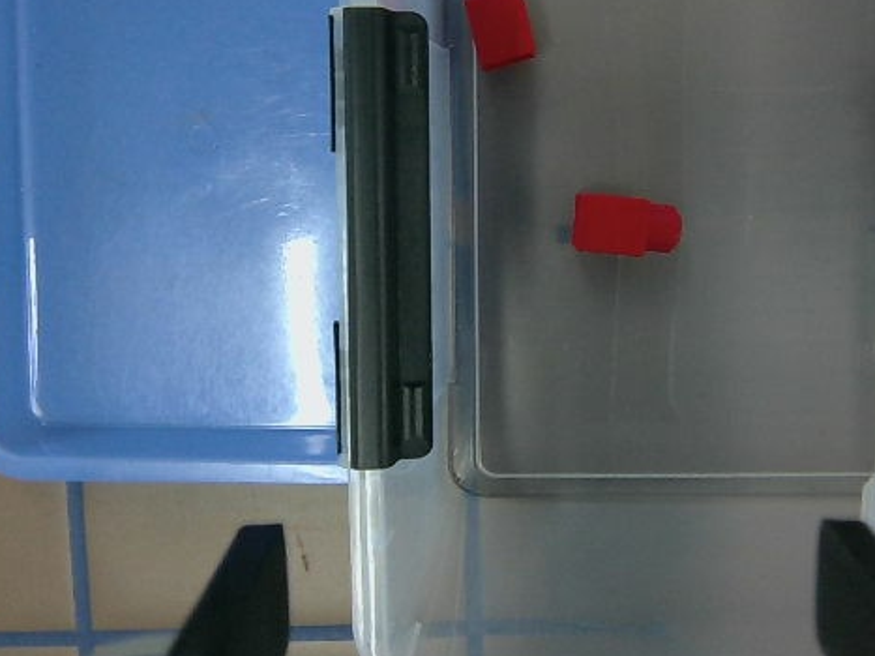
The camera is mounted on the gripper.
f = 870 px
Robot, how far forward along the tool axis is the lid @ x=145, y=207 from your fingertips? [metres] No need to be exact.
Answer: 0.36 metres.
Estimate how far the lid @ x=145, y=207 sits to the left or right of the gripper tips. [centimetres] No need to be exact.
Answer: 22 centimetres to the left.
